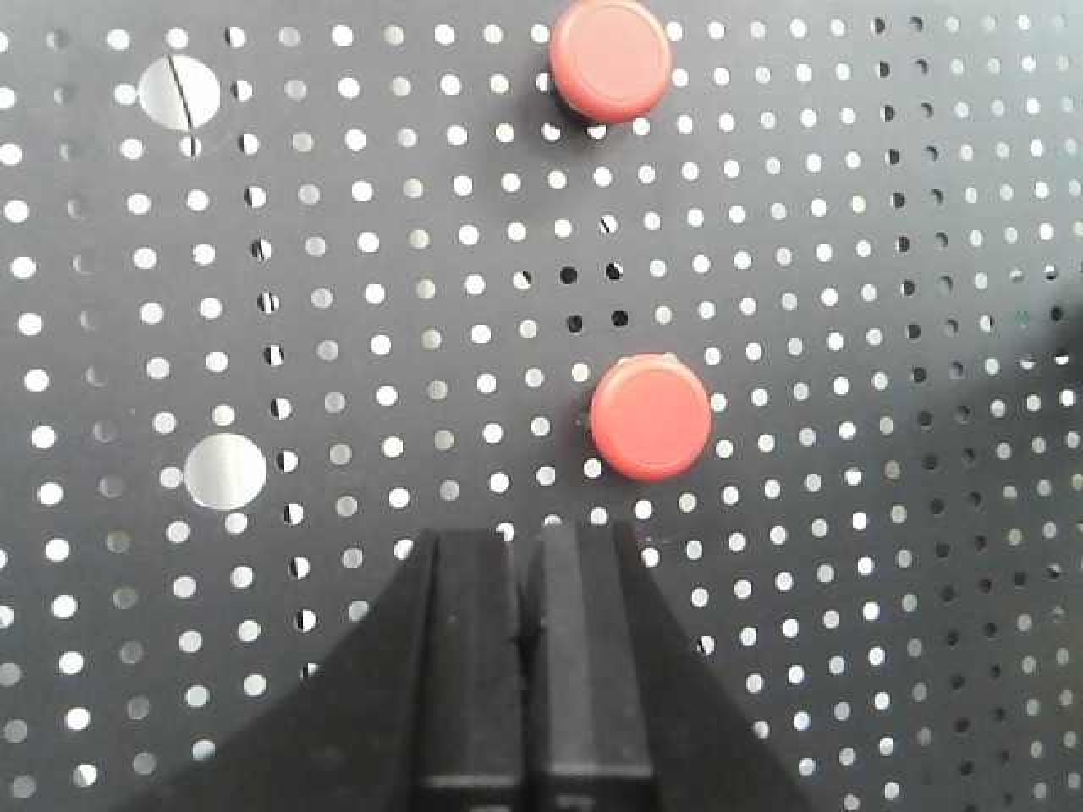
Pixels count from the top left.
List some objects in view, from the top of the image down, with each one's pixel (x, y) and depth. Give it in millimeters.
1. red round magnet: [611, 60]; 251 mm
2. black perforated metal panel: [291, 293]; 250 mm
3. red round magnet: [650, 415]; 255 mm

